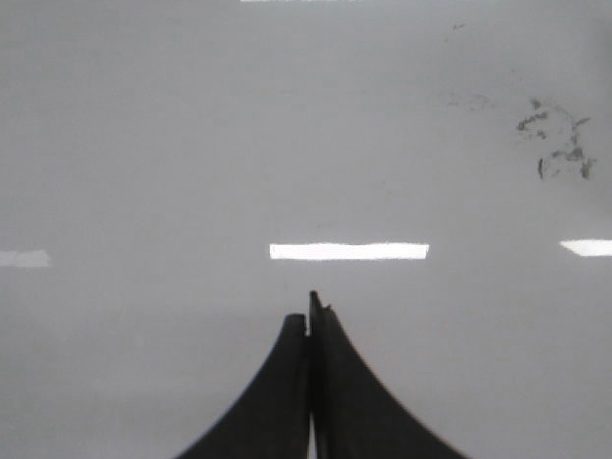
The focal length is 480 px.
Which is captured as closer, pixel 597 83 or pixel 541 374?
pixel 541 374

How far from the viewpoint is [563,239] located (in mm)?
334

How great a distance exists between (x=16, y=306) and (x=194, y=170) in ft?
0.505

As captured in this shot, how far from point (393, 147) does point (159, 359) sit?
0.219 m

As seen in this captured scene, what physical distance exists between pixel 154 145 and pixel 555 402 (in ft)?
1.068

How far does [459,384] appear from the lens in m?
0.324

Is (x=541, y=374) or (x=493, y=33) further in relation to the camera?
(x=493, y=33)

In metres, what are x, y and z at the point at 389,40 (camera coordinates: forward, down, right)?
(0.354, -0.140, 0.062)

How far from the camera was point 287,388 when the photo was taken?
0.081 m

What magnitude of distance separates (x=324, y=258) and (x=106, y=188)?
164mm

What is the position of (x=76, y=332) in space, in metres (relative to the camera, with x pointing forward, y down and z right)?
(0.334, 0.071, -0.157)

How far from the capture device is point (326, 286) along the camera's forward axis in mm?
334

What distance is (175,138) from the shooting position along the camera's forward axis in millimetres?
350

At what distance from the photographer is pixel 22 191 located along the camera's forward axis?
347 mm

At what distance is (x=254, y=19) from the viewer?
14.10 inches

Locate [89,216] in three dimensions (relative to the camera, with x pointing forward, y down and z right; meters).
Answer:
(0.344, -0.009, -0.154)

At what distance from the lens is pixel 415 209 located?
33.9 centimetres

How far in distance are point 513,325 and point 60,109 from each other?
0.355 metres

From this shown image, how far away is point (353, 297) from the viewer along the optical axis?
0.333 metres

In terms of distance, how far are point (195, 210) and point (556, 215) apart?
0.828 feet

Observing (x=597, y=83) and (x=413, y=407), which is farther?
(x=597, y=83)
